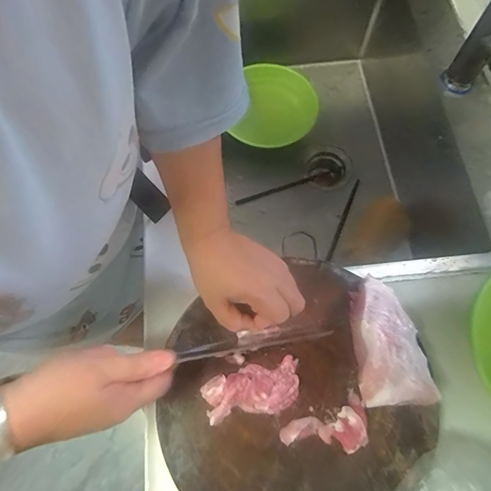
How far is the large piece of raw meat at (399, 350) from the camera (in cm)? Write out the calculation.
Opposite edges: (367, 275), (416, 405)
Actual span ≈ 14.2 cm
Apparent span = √((416 − 367)² + (405 − 275)²) = 139 px
Focal length ≈ 370 px
Depth = focal length × actual span / apparent span = 370 × 14.2 / 139 = 37.8 cm
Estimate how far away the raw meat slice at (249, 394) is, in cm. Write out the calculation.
Opposite edges: (204, 400), (299, 378)
Actual span ≈ 9.8 cm
Apparent span = √((299 − 204)² + (400 − 378)²) = 98 px
Depth = focal length × actual span / apparent span = 370 × 9.8 / 98 = 37.0 cm
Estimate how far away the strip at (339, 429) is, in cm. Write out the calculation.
Opposite edges: (282, 442), (360, 400)
Actual span ≈ 8.7 cm
Apparent span = √((360 − 282)² + (442 − 400)²) = 89 px
Depth = focal length × actual span / apparent span = 370 × 8.7 / 89 = 36.2 cm
